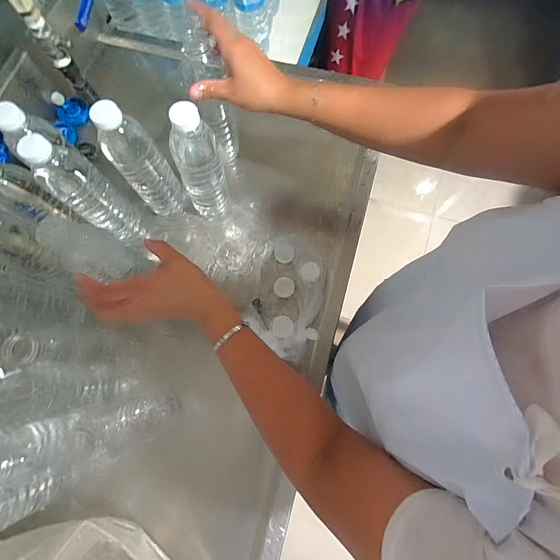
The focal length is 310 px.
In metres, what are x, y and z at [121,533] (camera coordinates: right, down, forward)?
(-0.183, 0.292, 0.358)

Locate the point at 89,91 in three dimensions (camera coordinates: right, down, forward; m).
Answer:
(-0.343, -0.339, 0.557)

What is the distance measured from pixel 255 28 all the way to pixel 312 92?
370 millimetres

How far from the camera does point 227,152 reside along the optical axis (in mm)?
530

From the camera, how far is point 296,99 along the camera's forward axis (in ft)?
1.257

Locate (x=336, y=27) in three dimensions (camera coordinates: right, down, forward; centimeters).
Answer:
(14.2, -63.1, 77.6)

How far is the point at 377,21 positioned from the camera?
0.761 m

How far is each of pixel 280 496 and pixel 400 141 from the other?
49.7cm

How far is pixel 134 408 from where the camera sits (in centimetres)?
44.5

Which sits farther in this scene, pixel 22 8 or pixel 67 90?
pixel 67 90

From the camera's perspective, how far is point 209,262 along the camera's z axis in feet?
1.690

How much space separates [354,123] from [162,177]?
277 mm

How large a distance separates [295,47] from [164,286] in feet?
2.177

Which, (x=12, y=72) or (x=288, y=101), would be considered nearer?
(x=288, y=101)

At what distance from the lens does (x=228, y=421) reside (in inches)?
19.11

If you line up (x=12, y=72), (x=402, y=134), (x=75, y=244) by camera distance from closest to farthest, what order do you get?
(x=75, y=244) < (x=402, y=134) < (x=12, y=72)

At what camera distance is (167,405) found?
46.7 cm

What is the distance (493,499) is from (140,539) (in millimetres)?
404

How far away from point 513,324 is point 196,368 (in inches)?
16.85

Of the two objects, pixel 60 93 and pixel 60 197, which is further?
pixel 60 93

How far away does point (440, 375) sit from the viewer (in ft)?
0.621

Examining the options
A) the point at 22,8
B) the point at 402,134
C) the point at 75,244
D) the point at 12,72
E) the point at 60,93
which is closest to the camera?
the point at 75,244

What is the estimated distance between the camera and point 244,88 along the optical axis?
38.2 centimetres
